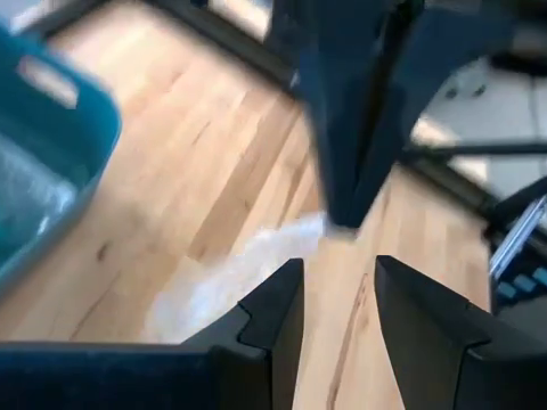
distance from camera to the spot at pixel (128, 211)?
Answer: 0.410 m
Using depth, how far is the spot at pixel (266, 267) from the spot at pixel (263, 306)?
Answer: 0.373 m
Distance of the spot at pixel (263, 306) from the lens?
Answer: 0.072 m
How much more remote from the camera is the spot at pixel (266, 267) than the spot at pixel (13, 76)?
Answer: 0.096 m
